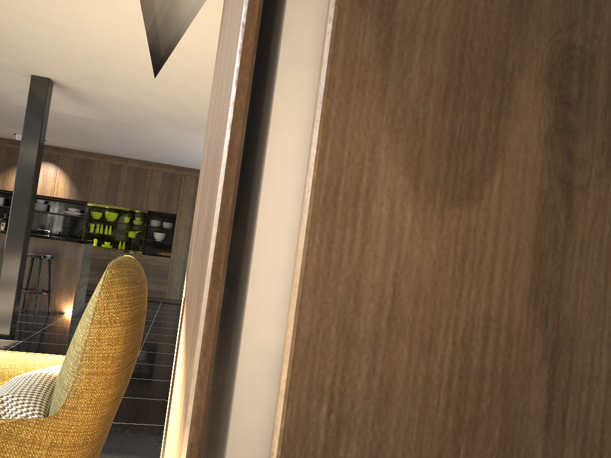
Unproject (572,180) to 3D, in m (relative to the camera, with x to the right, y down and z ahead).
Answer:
(0.22, -0.04, 0.43)

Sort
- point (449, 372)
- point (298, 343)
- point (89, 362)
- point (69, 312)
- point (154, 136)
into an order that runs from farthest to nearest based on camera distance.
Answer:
point (154, 136) → point (69, 312) → point (89, 362) → point (449, 372) → point (298, 343)

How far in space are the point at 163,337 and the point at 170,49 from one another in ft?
11.1

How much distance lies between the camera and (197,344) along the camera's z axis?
14.9 inches

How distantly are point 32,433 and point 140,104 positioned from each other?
5.29 m

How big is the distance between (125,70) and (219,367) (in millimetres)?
4938

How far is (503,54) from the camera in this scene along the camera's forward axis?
419 millimetres

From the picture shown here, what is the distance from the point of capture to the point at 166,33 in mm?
4724

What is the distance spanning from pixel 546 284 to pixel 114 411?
147 cm

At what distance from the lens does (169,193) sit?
10.5 m

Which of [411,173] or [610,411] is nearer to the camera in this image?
[411,173]

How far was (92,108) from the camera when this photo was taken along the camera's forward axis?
6.57 meters

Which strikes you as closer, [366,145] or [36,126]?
[366,145]

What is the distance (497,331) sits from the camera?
1.36 ft

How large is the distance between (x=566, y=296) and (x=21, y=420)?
1.35 metres

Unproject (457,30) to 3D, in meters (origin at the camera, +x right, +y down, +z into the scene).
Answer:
(0.12, -0.16, 0.41)

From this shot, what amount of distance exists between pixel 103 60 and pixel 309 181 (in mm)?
4934

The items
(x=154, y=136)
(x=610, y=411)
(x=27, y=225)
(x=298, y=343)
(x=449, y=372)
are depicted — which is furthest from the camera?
(x=154, y=136)

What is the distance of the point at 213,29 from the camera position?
374 centimetres

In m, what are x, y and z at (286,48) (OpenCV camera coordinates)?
(-0.01, -0.14, 0.40)

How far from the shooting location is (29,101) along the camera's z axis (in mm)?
5436

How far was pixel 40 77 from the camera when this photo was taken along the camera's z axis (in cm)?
547

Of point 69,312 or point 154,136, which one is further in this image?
point 154,136
